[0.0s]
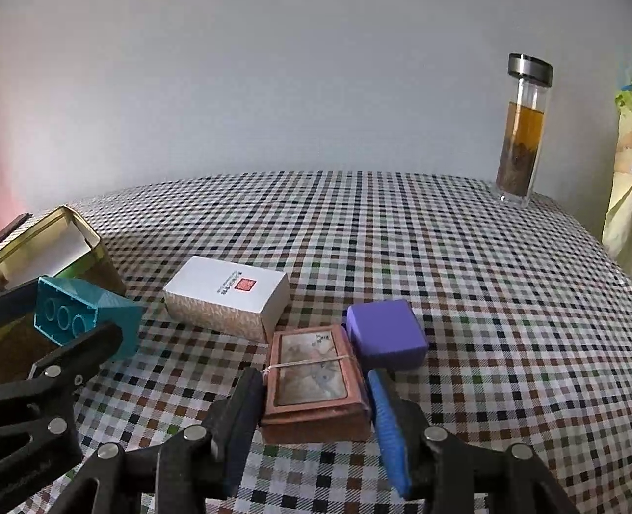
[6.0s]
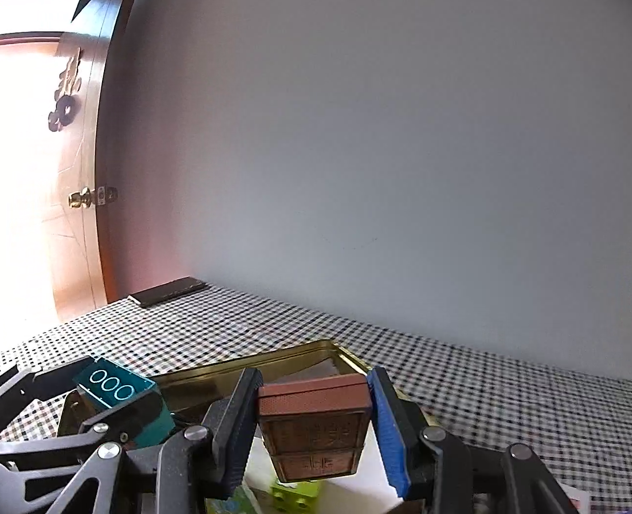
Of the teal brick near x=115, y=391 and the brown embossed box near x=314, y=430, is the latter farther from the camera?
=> Nope.
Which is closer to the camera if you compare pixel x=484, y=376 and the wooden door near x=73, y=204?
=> Pixel x=484, y=376 is closer.
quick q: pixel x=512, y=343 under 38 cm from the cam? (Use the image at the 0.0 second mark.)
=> Yep.
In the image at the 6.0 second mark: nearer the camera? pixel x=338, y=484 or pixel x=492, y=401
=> Should be pixel x=338, y=484.
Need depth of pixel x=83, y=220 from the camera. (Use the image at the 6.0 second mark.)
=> About 70.4 cm from the camera.
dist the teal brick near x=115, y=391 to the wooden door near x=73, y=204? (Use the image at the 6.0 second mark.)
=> Looks like 81.1 cm.
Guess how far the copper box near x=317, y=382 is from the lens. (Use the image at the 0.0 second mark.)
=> Approximately 10.6 cm.
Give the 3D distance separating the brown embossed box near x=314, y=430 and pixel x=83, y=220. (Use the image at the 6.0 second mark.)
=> ~94.3 cm
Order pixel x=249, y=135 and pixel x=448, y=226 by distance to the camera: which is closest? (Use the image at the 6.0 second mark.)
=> The closer one is pixel x=448, y=226.
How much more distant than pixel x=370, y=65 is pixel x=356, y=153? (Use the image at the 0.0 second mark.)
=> By about 7.3 cm.
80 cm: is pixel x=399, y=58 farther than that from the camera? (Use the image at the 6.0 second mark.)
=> Nope.
